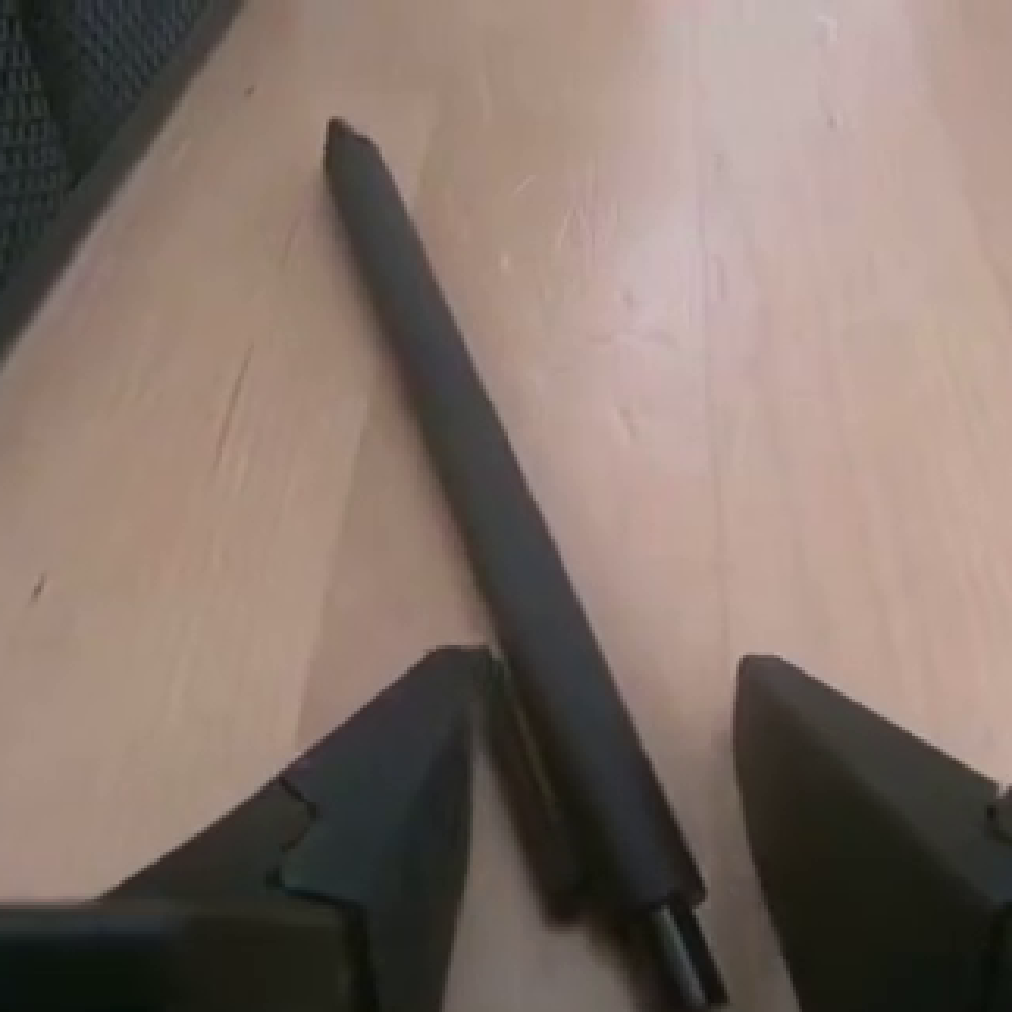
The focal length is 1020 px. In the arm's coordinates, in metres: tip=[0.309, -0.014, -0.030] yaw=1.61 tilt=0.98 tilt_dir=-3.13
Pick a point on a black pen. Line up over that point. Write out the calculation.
Black pen: at (590, 800)
Where the gripper would land: (610, 736)
Offset right in the image ≈ -0.003 m
Offset up in the image ≈ -0.012 m
Image right, in the arm's axes = (cos(yaw), sin(yaw)) = (cos(1.61), sin(1.61)) = (-0.039, 0.999)
Image up, in the arm's axes = (-sin(yaw), cos(yaw)) = (-0.999, -0.039)
Move = offset right × image right + offset up × image up = -0.003 × (-0.039, 0.999) + (-0.012) × (-0.999, -0.039) = (0.012, -0.003) m
New position = tip + move = (0.309, -0.014) + (0.012, -0.003) = (0.321, -0.017) m
Length of the move = √(0.012² + (-0.003)²) = 0.012 m
Already lined up (within 0.02 m)? 0.012 < 0.02, so yes
